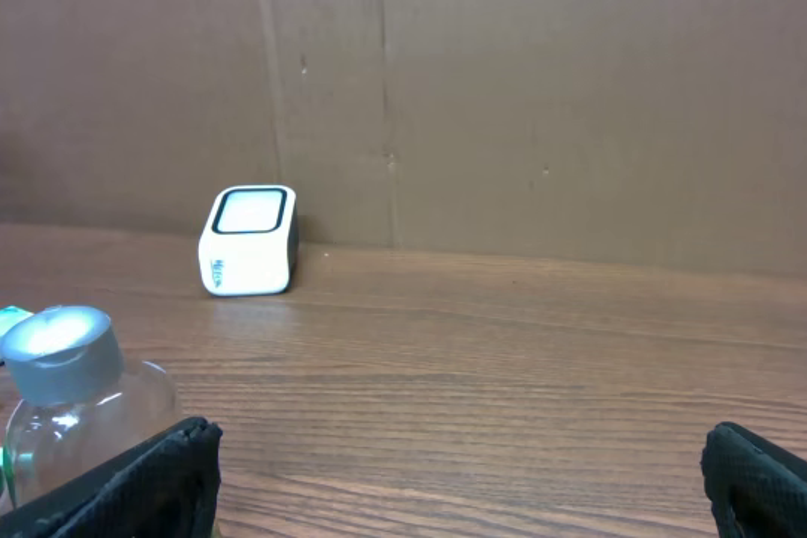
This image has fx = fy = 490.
Input: is the bottle at (x=99, y=398) more right than the gripper fingers
Output: no
Input: Looking down the gripper's axis, how far ahead of the tips is the bottle at (x=99, y=398)? Tell me briefly.
Output: Roughly 69 millimeters ahead of the tips.
